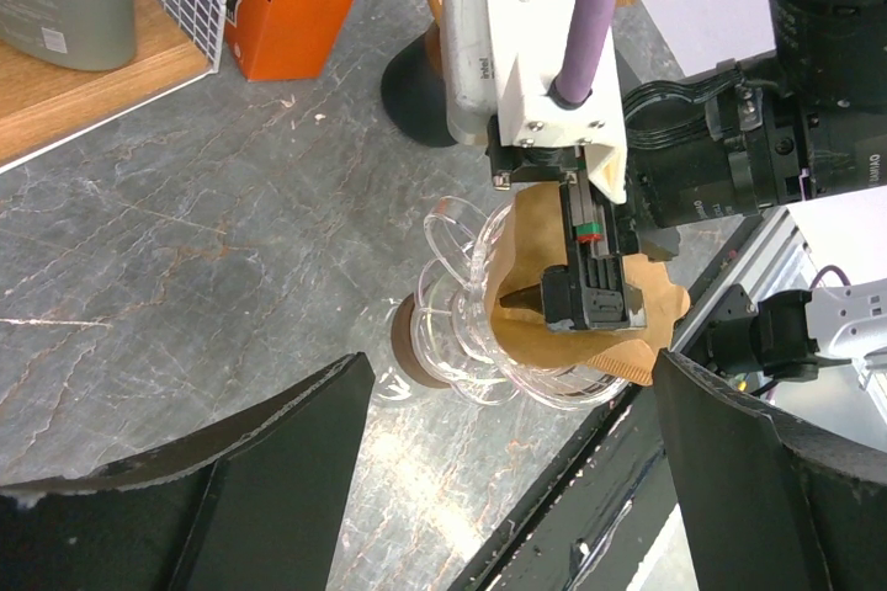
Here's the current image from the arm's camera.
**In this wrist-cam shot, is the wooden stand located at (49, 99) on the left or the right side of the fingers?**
Left

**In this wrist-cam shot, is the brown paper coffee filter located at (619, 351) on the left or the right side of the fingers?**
Right

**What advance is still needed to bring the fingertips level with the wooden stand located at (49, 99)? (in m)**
About 0.215 m

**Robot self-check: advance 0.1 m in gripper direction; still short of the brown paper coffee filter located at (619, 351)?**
No

